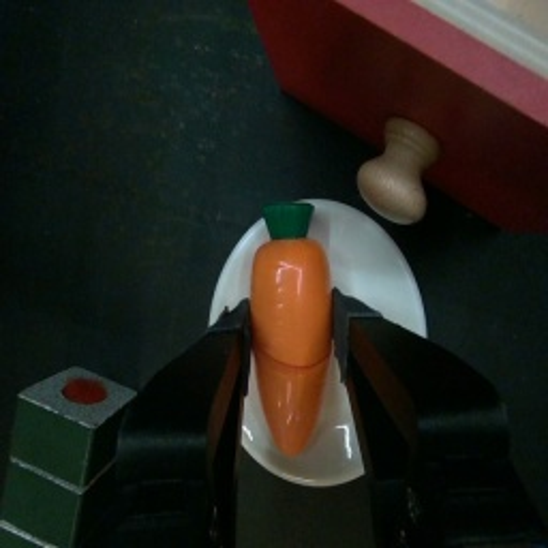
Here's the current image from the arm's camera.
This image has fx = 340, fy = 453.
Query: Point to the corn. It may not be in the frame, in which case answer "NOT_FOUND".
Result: NOT_FOUND
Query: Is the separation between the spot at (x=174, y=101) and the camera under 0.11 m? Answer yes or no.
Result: no
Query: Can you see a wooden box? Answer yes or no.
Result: yes
